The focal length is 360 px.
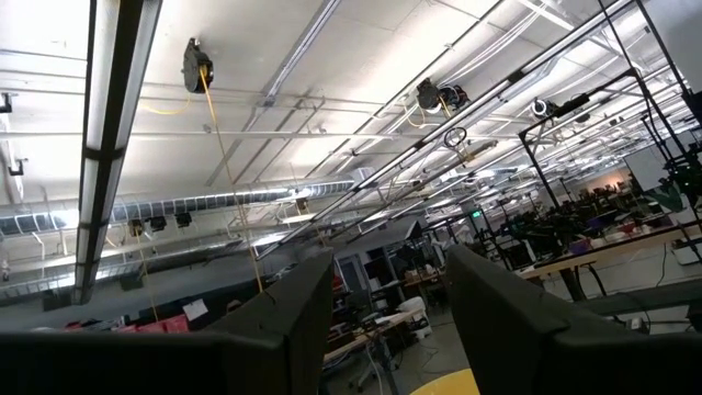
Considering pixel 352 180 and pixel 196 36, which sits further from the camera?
pixel 352 180

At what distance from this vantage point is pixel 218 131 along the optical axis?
10.580ft

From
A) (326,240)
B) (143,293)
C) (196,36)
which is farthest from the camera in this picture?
(326,240)

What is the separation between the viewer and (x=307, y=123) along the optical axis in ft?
11.722

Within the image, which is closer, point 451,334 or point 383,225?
point 451,334

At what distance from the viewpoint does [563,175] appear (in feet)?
14.695

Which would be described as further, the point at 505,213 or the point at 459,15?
the point at 505,213

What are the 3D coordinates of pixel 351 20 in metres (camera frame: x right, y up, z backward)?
(-0.013, 1.311, -2.583)

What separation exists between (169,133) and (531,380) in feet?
10.754

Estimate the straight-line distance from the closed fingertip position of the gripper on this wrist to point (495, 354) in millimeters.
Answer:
42

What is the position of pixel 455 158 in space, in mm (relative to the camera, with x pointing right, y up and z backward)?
(1482, 594, -5132)

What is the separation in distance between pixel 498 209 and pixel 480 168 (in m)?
0.858

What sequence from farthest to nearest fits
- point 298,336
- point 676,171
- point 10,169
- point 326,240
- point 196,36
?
point 326,240 → point 10,169 → point 196,36 → point 676,171 → point 298,336

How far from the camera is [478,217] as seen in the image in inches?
219.77

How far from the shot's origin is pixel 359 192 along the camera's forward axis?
201.14 inches

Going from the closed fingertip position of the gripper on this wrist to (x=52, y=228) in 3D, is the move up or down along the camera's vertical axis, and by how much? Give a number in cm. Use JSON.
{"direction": "down", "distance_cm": 24.6}

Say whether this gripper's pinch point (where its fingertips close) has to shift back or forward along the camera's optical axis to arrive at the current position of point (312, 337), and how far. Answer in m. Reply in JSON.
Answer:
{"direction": "back", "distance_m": 0.034}

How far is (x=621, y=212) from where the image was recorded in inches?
92.05

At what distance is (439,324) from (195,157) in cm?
400.1

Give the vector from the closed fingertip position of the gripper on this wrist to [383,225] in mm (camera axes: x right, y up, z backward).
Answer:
(451, -378, -5354)

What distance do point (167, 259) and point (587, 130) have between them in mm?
5466

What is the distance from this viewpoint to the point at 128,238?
13.779 feet

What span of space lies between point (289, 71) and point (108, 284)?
141.06 inches

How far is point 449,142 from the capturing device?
446.7 centimetres

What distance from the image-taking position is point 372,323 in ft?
9.665

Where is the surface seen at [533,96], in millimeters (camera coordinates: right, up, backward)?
(2121, 1218, -4149)

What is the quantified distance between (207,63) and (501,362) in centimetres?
271.2
